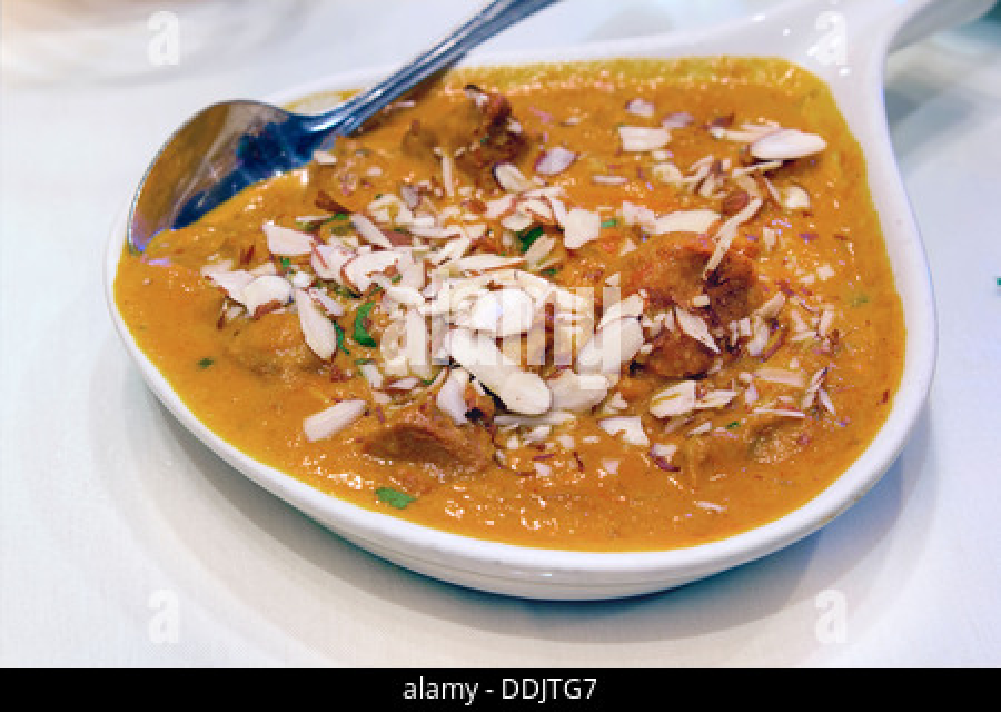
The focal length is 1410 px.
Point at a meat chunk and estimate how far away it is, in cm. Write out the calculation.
Pixel: (681, 290)
Edge pixels: (684, 377), (690, 236)
Span in the image = sqrt((690 - 684)**2 + (377 - 236)**2) = 141 px
Real span ~ 2.5 cm
Distance from the camera = focal length * real span / span in the image = 1410 * 2.5 / 141 = 25.0 cm
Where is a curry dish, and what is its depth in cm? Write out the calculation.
Pixel: (550, 305)
Edge pixels: (130, 325), (890, 285)
Span in the image = sqrt((890 - 130)**2 + (325 - 285)**2) = 761 px
Real span ~ 13.6 cm
Distance from the camera = focal length * real span / span in the image = 1410 * 13.6 / 761 = 25.2 cm
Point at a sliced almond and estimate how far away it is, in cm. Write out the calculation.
Pixel: (499, 372)
Edge pixels: (448, 334), (548, 410)
Span in the image = sqrt((548 - 448)**2 + (410 - 334)**2) = 126 px
Real span ~ 2.1 cm
Distance from the camera = focal length * real span / span in the image = 1410 * 2.1 / 126 = 23.5 cm
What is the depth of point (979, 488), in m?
0.256
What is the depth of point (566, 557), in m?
0.217
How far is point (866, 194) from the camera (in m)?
0.275
